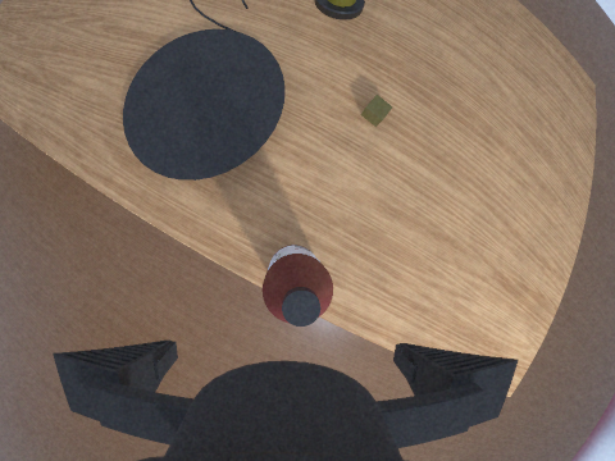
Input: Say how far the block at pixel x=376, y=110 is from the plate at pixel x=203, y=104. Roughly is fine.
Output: 10 in
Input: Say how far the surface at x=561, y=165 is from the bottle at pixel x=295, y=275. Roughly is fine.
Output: 26 in
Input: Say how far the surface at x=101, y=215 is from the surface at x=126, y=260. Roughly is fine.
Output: 9 in
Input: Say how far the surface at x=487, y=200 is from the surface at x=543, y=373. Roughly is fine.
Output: 72 in
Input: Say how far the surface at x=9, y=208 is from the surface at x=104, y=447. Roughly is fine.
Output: 63 in
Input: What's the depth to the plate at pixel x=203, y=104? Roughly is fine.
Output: 15 in
